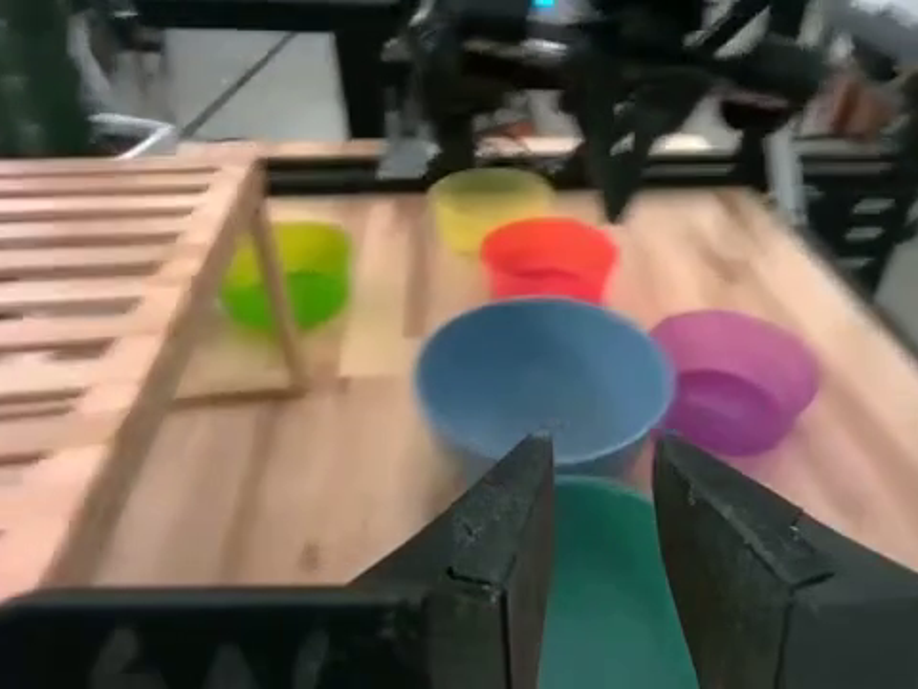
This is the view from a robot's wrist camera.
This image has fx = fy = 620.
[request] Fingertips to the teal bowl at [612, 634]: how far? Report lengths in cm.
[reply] roughly 21.7 cm
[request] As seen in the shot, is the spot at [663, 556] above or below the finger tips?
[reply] below
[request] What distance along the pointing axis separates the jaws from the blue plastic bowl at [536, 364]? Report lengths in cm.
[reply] roughly 30.3 cm
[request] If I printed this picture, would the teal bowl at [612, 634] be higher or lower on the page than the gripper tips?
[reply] lower
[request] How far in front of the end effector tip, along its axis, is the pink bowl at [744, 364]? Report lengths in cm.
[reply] roughly 33.2 cm
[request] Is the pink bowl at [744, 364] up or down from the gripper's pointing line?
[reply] down
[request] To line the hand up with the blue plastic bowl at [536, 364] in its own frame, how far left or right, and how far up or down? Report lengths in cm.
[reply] 2.0 cm to the left; 10.0 cm down
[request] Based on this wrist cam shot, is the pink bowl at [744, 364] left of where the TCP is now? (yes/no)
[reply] no
